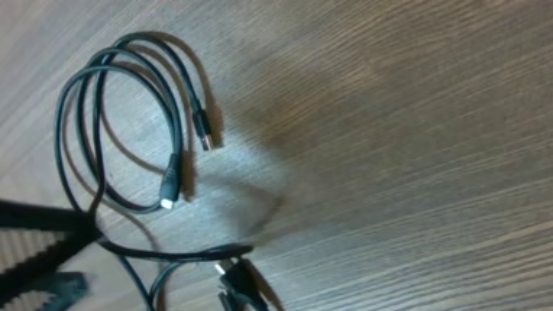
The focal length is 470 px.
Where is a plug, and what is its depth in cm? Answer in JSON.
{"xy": [239, 282], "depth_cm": 36.1}
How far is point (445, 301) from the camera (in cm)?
30.5
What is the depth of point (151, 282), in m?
0.426
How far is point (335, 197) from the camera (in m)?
0.327
